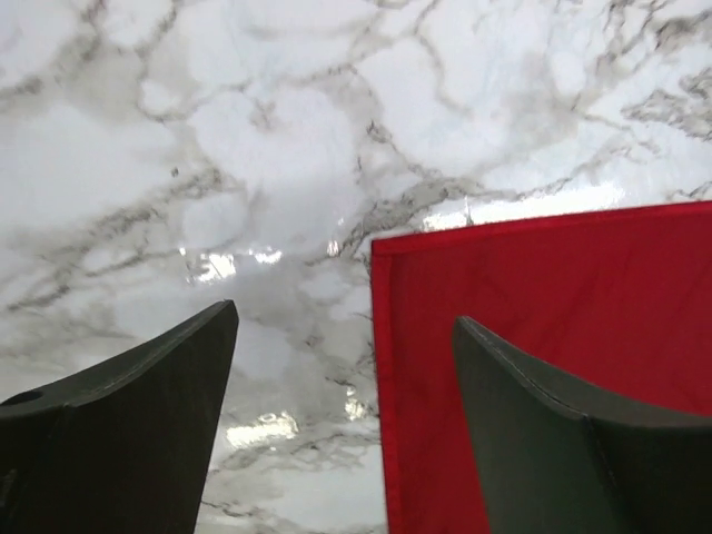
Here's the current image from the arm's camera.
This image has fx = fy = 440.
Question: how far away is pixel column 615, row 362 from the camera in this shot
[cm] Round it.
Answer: 26 centimeters

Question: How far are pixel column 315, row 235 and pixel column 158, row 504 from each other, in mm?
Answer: 160 millimeters

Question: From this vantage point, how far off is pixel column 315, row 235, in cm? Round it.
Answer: 24 centimeters

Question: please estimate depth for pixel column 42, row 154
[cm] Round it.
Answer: 22 centimeters

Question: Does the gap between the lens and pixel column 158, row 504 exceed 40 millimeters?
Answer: yep

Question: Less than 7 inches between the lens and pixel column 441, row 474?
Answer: nope

